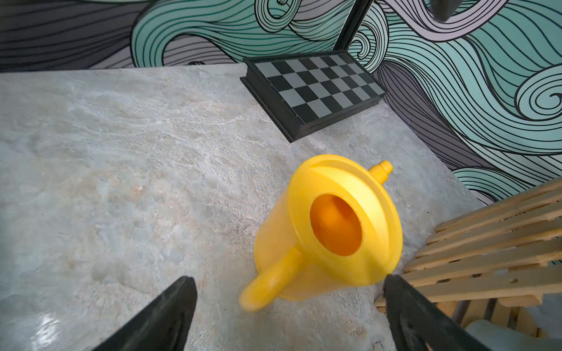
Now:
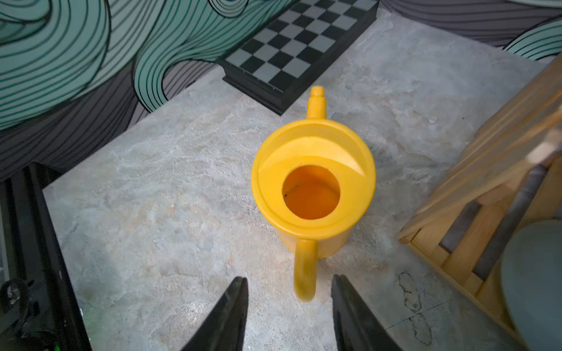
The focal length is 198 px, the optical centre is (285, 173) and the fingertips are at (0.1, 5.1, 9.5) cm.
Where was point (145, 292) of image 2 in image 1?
[55, 300]
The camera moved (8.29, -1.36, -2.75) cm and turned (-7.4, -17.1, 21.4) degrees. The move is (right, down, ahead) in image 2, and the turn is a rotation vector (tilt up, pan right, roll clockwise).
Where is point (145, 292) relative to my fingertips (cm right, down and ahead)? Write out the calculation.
Match in image 1: (55, 300)
Lens distortion: small
Without the rotation = (55, 300) rotated by (7.4, 17.1, -21.4) degrees = (208, 291)
Shift in x = 208 - 145 = 63 px
Pixels from centre = 208 - 285 = -77 px
Depth = (focal length * move right - pixels from centre * move ahead) / shift = (198 * 8.29 - (-77) * (-2.75)) / 63 = (1641.42 - 211.75) / 63 = 1429.67 / 63 = 22.7 cm
Right of the camera ~ -16.2 cm
Down from the camera ~ 12.8 cm
Offset = (right, down, depth) - fingertips = (-16.2, 12.8, 22.7) - (0.1, 5.1, 9.5) = (-16.3, 7.7, 13.2) cm
Between the fingers? no
